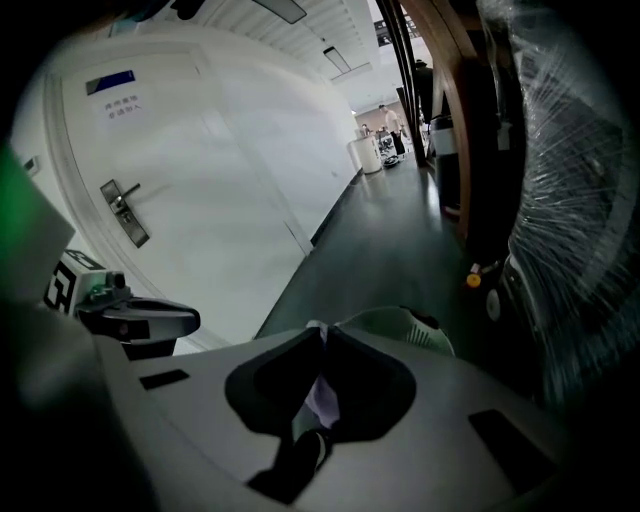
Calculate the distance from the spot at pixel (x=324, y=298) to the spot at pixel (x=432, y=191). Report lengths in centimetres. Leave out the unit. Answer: 151
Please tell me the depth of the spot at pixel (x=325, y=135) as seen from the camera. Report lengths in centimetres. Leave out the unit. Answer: 182
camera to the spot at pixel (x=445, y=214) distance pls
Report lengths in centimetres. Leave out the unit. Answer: 95
